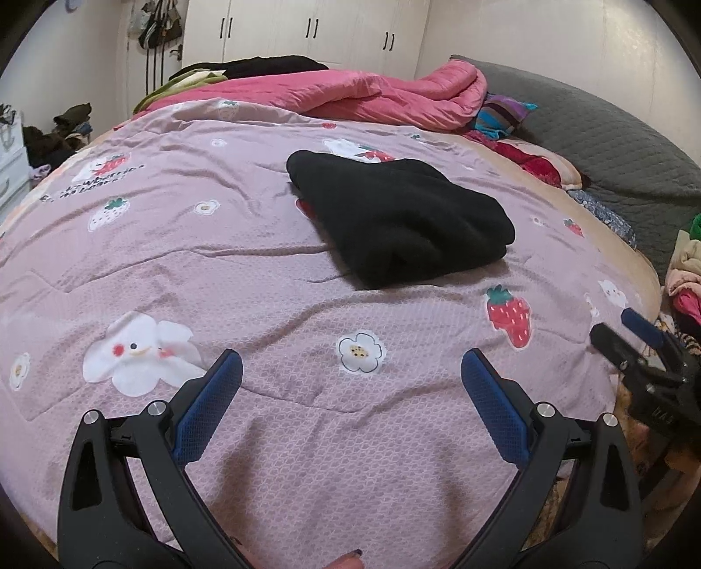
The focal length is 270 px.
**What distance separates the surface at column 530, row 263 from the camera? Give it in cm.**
That's 28.9 cm.

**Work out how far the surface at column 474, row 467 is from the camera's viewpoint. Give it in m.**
Roughly 0.119 m from the viewpoint.

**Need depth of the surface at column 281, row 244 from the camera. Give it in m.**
It's roughly 0.260 m from the lens.

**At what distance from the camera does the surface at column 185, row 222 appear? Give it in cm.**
The surface at column 185, row 222 sits about 25.8 cm away.

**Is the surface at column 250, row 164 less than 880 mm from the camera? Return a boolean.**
true

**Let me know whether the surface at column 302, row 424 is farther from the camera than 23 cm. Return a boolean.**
false

